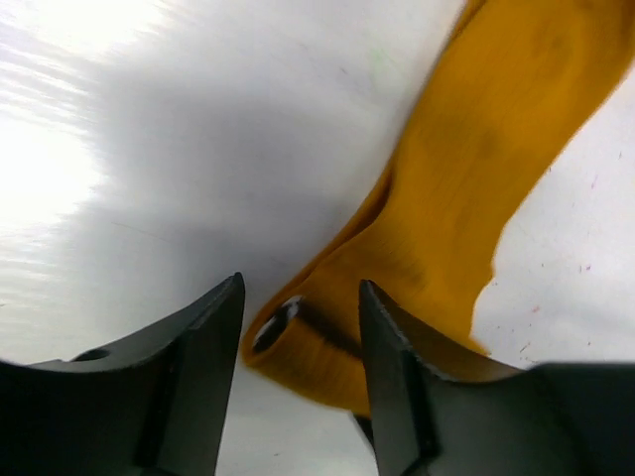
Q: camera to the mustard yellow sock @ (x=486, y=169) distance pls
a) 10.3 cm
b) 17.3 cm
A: b
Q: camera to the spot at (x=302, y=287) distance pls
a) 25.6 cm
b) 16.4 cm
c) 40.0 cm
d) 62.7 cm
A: b
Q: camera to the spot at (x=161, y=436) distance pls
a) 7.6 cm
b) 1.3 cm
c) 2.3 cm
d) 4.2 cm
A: a
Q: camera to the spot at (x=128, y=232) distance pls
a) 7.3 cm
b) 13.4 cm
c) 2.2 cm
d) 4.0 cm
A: b
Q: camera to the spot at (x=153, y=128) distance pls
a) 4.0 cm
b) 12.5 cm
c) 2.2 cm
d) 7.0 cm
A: b
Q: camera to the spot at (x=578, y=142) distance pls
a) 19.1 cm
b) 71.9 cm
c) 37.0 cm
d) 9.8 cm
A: a
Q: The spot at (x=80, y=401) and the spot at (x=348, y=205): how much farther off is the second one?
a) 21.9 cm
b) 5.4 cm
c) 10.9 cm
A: c
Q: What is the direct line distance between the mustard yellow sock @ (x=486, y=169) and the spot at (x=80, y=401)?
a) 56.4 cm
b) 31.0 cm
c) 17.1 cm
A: c
